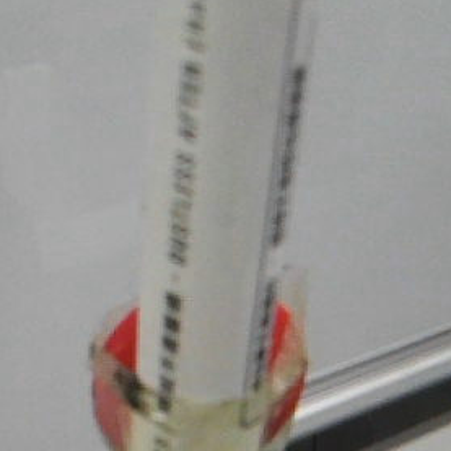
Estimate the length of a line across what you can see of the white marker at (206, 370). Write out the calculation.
Actual span: about 1.5 cm
Opposite edges: (140, 362), (264, 377)
Span in the image = sqrt((264 - 140)^2 + (377 - 362)^2) = 125 px
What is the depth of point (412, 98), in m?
0.229
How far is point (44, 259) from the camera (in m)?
0.187
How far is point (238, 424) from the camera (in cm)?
9.6
